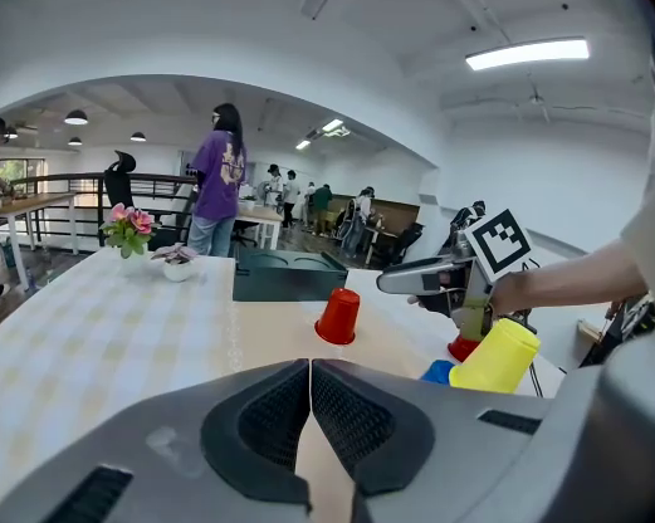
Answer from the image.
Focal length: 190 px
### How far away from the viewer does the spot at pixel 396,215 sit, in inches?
143.2 in, roughly.

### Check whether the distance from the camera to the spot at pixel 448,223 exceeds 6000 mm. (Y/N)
N

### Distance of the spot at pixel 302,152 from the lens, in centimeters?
Roughly 486.0 cm from the viewpoint.

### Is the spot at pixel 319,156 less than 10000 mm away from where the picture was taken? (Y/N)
Y

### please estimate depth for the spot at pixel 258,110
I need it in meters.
The depth is 3.586 m.

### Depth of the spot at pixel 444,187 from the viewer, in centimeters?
The depth is 279.9 cm.

